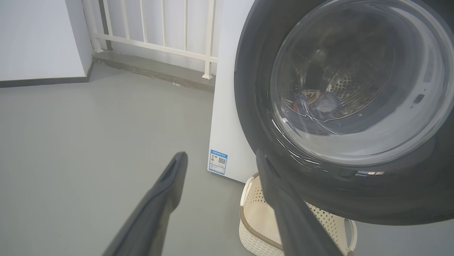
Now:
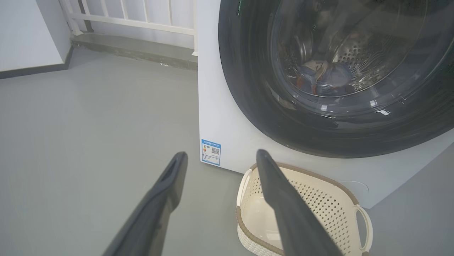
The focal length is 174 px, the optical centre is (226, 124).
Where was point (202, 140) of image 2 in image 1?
[211, 151]
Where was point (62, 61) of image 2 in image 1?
[84, 74]
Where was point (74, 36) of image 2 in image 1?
[95, 53]
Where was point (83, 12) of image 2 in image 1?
[107, 33]
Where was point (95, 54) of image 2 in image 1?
[112, 70]
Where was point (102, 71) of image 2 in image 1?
[118, 86]
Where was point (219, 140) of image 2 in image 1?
[226, 151]
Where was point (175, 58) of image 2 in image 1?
[186, 78]
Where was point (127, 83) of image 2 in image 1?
[141, 98]
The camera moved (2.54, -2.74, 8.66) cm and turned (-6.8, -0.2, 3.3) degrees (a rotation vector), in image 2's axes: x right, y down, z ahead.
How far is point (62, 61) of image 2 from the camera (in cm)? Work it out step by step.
In image 1: (84, 74)
Lens distortion: too large to triangulate
Depth ~ 104.5 cm
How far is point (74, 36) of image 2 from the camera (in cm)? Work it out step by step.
In image 1: (95, 53)
Lens distortion: too large to triangulate
Depth ~ 126.1 cm
